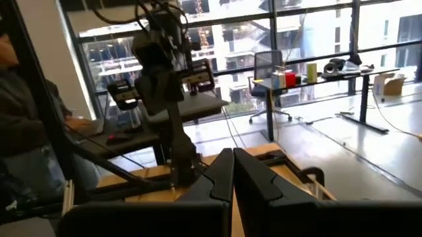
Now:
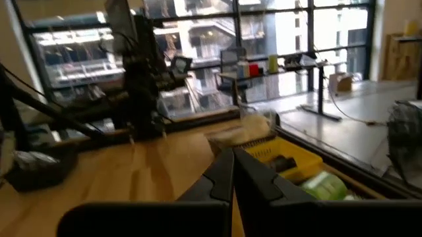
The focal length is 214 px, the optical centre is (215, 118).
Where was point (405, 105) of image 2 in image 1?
out of view
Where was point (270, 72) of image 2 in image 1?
[308, 82]
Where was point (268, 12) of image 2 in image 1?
[305, 10]
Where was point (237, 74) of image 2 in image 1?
[273, 83]
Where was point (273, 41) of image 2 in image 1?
[312, 41]
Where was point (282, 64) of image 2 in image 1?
[322, 71]
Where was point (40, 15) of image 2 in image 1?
[87, 26]
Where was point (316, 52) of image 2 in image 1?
[360, 53]
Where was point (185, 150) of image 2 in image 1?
hidden
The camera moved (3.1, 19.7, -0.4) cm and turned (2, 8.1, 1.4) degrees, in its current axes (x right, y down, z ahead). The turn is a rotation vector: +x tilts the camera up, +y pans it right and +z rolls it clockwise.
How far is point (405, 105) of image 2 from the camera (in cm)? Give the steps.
Same point in image 1: out of view, so can't triangulate
Depth by eye ≈ 159.2 cm
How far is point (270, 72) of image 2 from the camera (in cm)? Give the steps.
Same point in image 1: (308, 82)
Lens distortion: small
With the camera's turn undone = (308, 82) rotated by (-2, -8.1, -1.4) degrees = (273, 89)
Shift in y = 89 - 72 = 17 px
Pixels from centre = 89 - 118 = -29 px
Depth = (focal length · move down - pixels from centre · move ahead) / shift = (214 · 19.7 - (-29) · (-0.4)) / 17 = (4215.8 - 11.6) / 17 = 4204.2 / 17 = 247.3 cm
